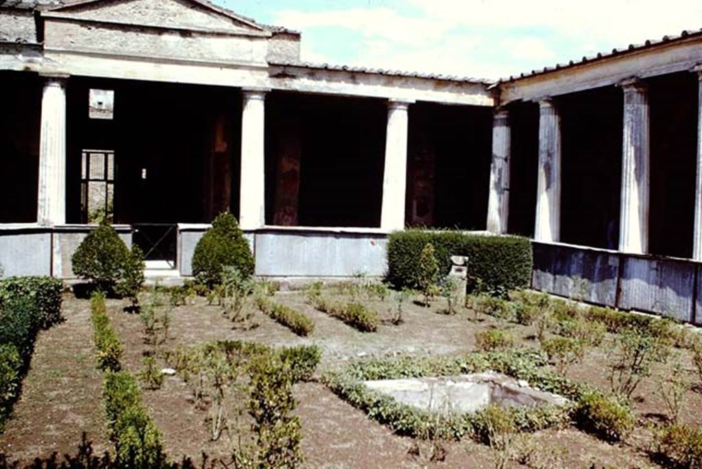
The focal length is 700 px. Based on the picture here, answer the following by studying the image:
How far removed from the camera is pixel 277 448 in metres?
4.86

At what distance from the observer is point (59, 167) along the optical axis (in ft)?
45.0

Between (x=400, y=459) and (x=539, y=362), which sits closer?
(x=400, y=459)

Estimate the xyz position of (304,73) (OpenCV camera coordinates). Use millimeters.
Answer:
(-1002, -3487, 15070)

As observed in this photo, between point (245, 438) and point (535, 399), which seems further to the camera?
point (535, 399)

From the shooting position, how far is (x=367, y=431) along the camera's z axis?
6.37m

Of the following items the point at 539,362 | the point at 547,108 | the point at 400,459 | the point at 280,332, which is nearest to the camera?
the point at 400,459

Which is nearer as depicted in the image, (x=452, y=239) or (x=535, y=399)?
(x=535, y=399)

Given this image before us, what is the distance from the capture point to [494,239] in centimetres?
1467

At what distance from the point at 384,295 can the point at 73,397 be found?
7.36m

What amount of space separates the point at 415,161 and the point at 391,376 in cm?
1225

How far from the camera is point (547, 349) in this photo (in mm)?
9078

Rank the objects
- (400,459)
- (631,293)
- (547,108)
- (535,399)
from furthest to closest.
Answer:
(547,108) → (631,293) → (535,399) → (400,459)

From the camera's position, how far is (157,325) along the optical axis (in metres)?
10.7

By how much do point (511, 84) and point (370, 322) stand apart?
7.78 metres

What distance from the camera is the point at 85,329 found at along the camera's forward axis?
10312mm

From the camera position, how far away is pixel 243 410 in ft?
22.2

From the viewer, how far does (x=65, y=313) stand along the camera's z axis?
454 inches

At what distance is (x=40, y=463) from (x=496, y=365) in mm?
5240

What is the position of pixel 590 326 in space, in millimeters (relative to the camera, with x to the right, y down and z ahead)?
(3661, 1404, 10641)

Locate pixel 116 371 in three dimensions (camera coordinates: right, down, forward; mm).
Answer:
(-2698, 1572, 8023)

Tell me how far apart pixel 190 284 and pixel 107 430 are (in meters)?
7.58

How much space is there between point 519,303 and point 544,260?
2.54 metres
